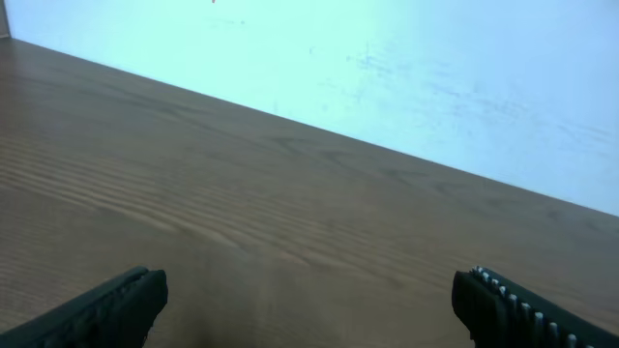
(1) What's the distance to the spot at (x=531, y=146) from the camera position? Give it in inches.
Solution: 24.2 inches
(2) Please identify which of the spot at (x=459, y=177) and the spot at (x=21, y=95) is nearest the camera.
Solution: The spot at (x=21, y=95)
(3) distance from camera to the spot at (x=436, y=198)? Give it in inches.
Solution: 20.3 inches
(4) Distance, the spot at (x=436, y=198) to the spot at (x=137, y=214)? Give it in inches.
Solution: 16.9 inches
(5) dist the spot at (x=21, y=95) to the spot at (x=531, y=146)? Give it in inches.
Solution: 33.7 inches
